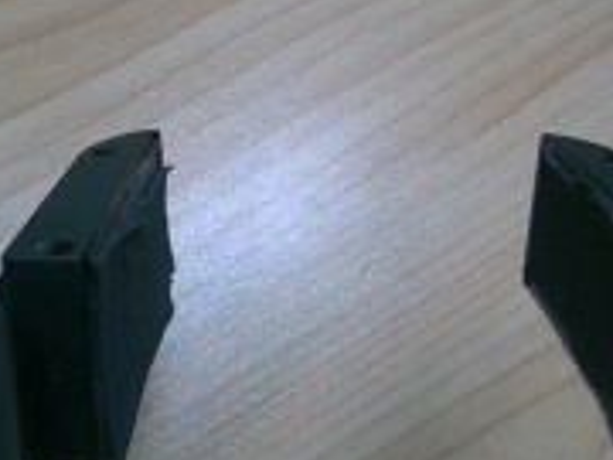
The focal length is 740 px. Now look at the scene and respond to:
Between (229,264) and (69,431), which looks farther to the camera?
(229,264)

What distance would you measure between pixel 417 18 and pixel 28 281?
121 millimetres

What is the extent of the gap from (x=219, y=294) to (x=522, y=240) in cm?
6.3

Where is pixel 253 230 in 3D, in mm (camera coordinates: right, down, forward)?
(-10, 0, 135)

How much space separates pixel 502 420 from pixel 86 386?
0.080 meters

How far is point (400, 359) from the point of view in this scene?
0.131 metres

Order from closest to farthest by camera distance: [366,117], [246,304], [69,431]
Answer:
[69,431] → [246,304] → [366,117]

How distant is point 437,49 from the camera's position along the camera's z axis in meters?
0.166

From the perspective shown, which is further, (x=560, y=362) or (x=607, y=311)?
(x=560, y=362)

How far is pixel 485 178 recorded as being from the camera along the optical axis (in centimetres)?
15.3

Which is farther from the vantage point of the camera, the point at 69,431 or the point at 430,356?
the point at 430,356

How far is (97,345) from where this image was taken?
0.076 m

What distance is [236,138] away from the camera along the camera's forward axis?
142mm

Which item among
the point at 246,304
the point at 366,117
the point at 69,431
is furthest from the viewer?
the point at 366,117

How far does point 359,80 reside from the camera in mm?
156

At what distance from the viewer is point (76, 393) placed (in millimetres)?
77

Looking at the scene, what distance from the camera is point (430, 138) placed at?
0.154m

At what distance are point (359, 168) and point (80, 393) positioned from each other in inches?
3.23

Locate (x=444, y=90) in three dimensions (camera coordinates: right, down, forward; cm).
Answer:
(3.0, -3.1, 16.1)

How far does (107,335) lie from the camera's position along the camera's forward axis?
0.078 m

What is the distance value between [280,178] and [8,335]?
7.7 cm

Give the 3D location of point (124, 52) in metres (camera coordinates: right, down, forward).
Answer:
(-0.036, -0.035, 0.143)
